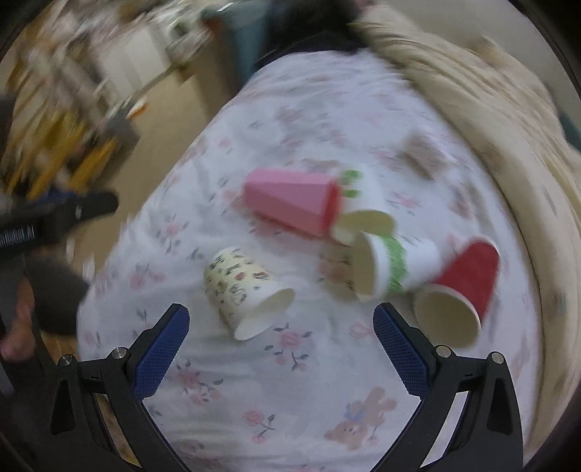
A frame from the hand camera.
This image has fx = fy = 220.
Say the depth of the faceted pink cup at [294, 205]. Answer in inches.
8.8 in.
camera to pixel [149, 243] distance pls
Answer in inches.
10.2 in.
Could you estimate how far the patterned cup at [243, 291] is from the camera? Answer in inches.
7.0 in.
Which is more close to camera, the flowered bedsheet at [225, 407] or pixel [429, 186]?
The flowered bedsheet at [225, 407].
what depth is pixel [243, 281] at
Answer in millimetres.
184 mm.
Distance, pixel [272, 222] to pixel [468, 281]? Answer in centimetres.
23.3 cm.
